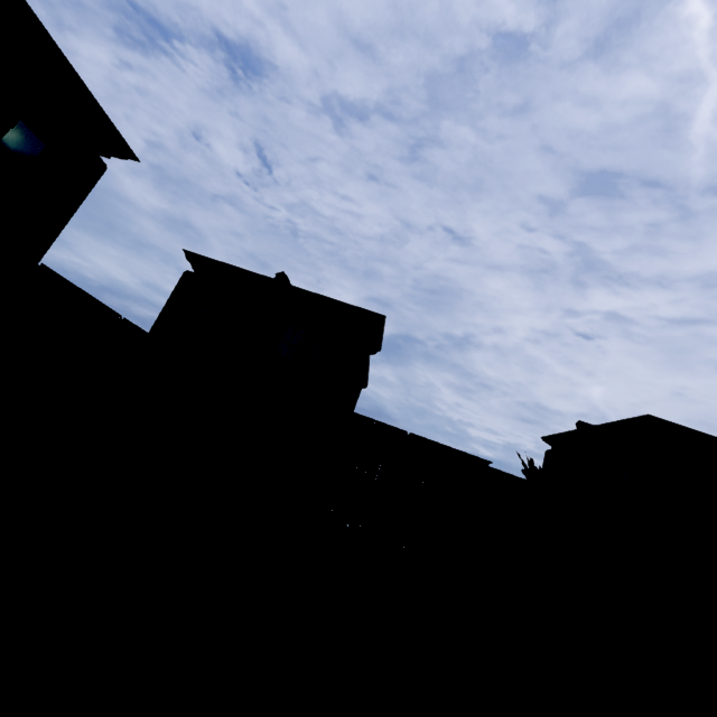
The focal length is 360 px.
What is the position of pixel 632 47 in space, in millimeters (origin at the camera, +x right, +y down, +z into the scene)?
(55968, -63521, 73250)

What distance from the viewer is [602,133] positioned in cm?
7875

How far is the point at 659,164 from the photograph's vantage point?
7612 centimetres

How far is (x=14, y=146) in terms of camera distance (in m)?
10.4

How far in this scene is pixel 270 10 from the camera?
257ft

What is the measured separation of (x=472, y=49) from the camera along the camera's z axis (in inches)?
3140

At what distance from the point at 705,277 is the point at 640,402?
29.1 meters

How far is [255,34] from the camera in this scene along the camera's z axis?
79.6 meters

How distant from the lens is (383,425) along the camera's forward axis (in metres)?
16.5

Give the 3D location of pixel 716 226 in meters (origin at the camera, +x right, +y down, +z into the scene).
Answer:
(73.76, -27.13, 73.88)

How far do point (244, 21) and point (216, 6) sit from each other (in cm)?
598

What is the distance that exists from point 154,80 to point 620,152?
339 feet

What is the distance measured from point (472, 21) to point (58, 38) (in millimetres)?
85938

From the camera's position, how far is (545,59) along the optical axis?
255ft

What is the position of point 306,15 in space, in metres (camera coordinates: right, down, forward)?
(-11.50, -75.79, 79.12)

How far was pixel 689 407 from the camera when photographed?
247 feet

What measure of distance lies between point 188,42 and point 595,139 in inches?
3613

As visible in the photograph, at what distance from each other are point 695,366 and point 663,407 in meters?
10.3
